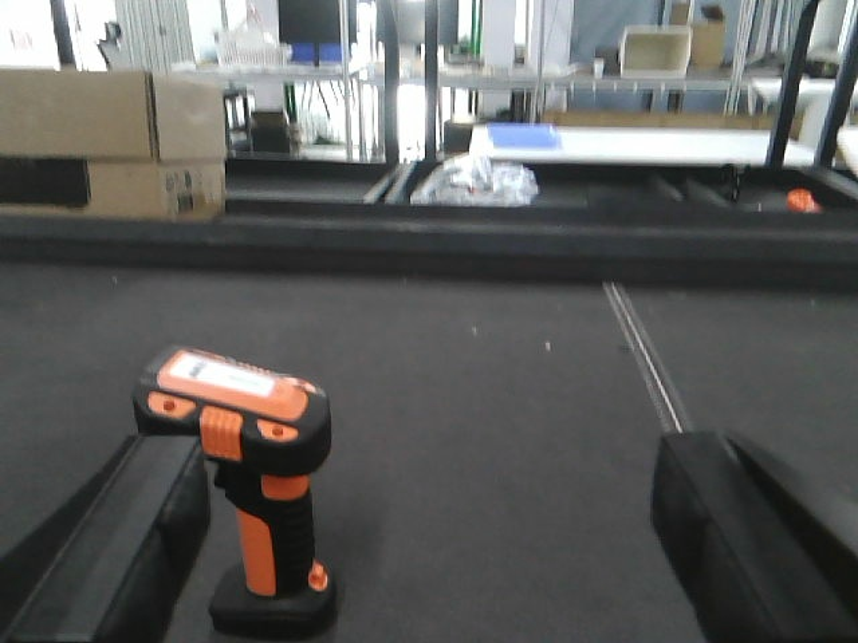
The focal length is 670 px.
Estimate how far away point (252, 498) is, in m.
0.39
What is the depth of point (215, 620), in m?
0.42
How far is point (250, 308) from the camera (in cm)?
87.9
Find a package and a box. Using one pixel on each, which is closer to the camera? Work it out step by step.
Package: at (465, 180), depth ≈ 159.2 cm
Box: at (58, 114), depth ≈ 95.8 cm
Compare the depths: 95.8 < 159.2
Closer: box
